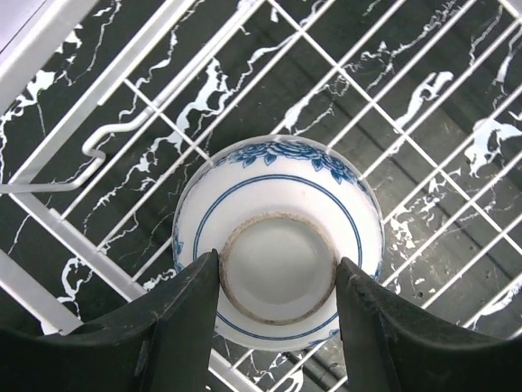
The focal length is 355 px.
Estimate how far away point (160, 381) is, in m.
0.078
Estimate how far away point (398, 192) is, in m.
0.241
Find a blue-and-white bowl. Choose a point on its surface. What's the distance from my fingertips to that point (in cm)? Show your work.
Where the fingertips would meet: at (277, 264), depth ≈ 14.9 cm
Blue-and-white bowl: at (288, 194), depth ≈ 14.3 cm
Forward = object depth − fingertip depth = 14.3 − 14.9 = -0.6 cm
Right of the fingertips ≈ 0.5 cm
Down from the fingertips ≈ -2.9 cm
Distance = √(forward² + right² + down²) = √((-0.6)² + 0.5² + (-2.9)²) = 3.0 cm
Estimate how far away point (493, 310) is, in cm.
25.0
